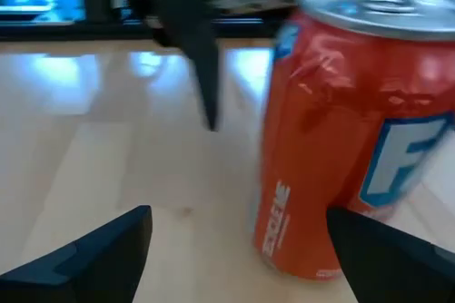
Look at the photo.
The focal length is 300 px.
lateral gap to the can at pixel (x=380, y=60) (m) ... right by 0.04
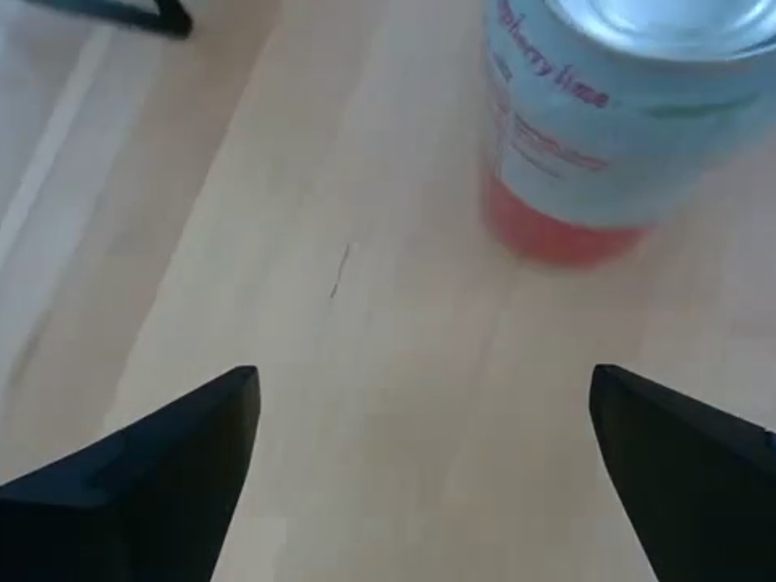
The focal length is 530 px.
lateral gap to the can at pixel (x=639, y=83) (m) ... right by 0.04
